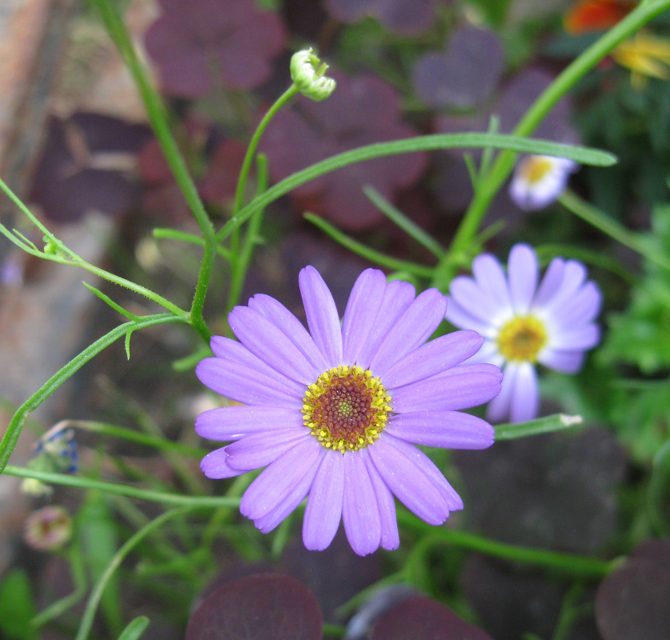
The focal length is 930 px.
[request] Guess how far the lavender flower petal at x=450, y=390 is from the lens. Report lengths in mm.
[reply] 85
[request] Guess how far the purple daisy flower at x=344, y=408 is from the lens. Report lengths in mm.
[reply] 92
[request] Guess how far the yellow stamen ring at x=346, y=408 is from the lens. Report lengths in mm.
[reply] 92
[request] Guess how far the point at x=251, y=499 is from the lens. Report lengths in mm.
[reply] 82
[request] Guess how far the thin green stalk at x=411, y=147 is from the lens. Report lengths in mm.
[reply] 90
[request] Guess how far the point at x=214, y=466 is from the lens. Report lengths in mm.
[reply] 85
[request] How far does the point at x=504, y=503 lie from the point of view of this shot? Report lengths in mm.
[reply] 137
